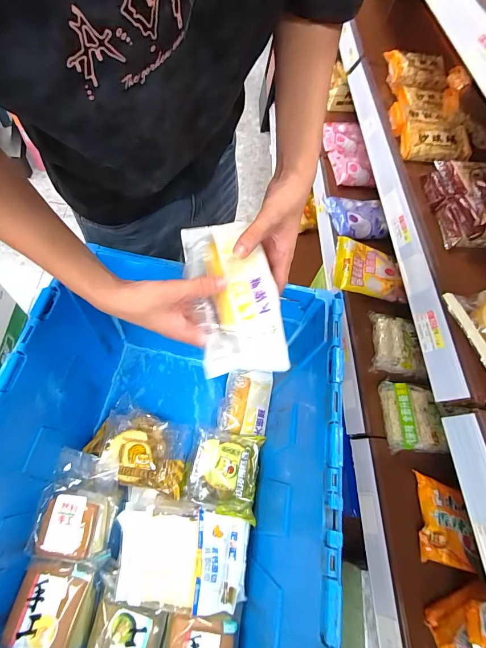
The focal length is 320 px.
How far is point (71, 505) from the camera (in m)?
0.470
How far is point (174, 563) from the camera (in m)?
0.451
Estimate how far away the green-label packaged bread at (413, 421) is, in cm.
67.0
